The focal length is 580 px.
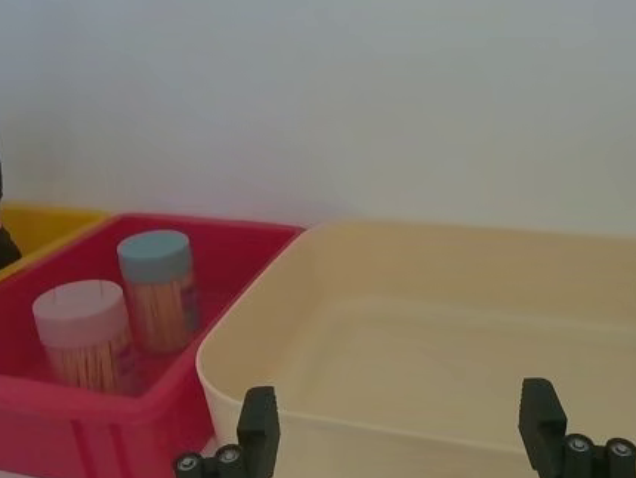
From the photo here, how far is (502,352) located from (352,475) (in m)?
0.180

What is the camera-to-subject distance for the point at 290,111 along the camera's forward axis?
0.479m

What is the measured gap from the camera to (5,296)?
0.411m

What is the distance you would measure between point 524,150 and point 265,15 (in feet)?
0.722

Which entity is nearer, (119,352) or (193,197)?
(119,352)

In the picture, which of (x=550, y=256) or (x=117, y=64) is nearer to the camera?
(x=550, y=256)

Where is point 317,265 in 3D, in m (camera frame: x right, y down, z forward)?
(0.000, 0.021, 0.458)

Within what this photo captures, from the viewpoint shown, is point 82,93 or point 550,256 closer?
point 550,256

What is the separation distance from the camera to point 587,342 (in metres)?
0.388

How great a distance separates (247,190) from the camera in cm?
52.5

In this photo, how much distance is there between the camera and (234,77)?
0.486m

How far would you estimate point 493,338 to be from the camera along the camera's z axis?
1.353 ft

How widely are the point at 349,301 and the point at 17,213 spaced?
31.7cm

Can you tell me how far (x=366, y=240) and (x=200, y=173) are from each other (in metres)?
0.172

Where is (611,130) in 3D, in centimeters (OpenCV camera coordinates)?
(20.4, -7.6, 39.0)

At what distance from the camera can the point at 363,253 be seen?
1.537ft

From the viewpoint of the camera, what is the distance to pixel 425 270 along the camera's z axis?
1.490 ft

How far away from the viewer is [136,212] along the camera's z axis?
57.9 cm

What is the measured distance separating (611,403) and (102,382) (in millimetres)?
312

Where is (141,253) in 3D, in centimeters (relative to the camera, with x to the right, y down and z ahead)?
(-11.4, 1.0, 39.0)

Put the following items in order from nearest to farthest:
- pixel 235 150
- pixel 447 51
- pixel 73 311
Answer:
pixel 73 311 → pixel 447 51 → pixel 235 150

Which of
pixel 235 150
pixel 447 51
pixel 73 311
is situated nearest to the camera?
pixel 73 311

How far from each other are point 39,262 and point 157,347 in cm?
11.3
